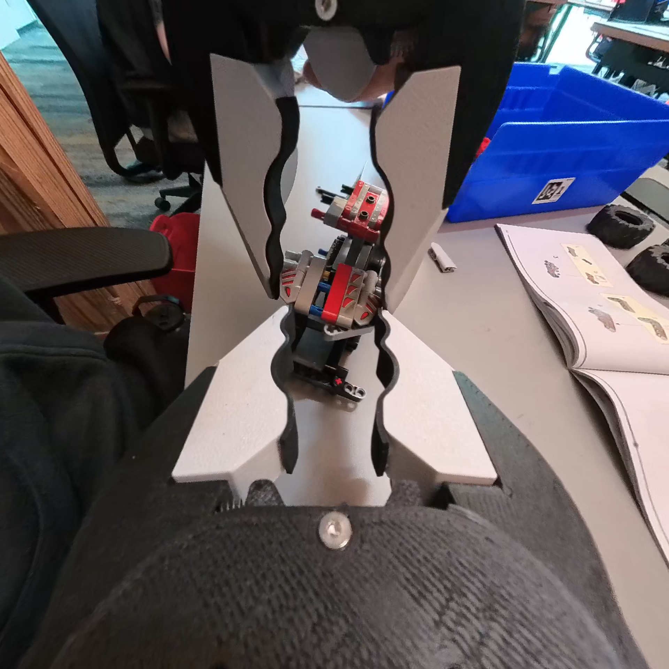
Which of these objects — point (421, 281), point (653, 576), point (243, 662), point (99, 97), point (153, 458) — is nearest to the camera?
point (243, 662)

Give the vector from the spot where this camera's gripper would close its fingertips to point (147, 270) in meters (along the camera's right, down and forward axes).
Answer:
(-0.200, -0.053, 0.147)

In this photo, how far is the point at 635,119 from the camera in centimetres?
35.6

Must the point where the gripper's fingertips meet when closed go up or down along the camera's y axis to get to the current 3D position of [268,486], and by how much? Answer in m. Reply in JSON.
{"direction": "down", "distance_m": 0.046}

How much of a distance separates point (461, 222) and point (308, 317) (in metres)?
0.28

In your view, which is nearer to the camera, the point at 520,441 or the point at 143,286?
the point at 520,441

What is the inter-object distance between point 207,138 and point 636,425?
28.8 centimetres

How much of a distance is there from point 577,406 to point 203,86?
28.1 centimetres

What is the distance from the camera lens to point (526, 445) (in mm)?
69

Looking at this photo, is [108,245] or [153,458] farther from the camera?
[108,245]

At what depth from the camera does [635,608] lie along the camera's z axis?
0.462ft

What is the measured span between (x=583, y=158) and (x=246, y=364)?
16.24 inches

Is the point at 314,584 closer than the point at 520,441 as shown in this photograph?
Yes

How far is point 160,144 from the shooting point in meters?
0.91

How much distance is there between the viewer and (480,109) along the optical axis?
8.5 cm

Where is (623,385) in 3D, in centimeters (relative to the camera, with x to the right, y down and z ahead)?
(20.6, 3.6, 20.0)

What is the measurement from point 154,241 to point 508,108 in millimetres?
545

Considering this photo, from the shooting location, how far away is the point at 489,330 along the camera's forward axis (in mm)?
240

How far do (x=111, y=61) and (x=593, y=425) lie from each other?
128.8cm

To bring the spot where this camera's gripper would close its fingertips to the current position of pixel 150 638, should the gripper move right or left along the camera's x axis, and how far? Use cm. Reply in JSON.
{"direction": "left", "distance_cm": 2.5}

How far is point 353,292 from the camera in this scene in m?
0.15

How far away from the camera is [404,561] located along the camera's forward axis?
46mm

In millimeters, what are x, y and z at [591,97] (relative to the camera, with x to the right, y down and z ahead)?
(359, -332, 393)

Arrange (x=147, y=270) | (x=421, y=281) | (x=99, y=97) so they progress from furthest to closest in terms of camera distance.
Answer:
(x=99, y=97), (x=147, y=270), (x=421, y=281)

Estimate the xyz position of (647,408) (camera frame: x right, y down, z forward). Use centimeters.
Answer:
(21.1, 5.0, 18.9)

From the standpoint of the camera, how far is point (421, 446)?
68 millimetres

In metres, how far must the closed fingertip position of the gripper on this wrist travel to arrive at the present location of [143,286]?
0.91
